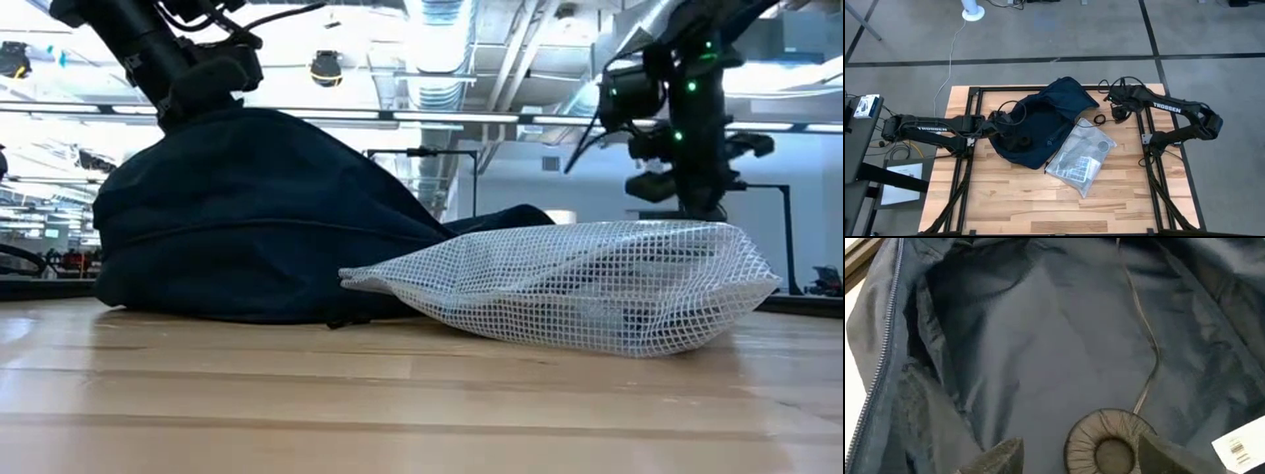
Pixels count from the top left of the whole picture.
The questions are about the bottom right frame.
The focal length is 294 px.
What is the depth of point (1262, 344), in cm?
25.5
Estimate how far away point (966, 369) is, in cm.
25.8
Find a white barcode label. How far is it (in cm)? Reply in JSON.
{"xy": [1255, 441], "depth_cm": 23.3}
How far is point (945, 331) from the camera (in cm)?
27.2
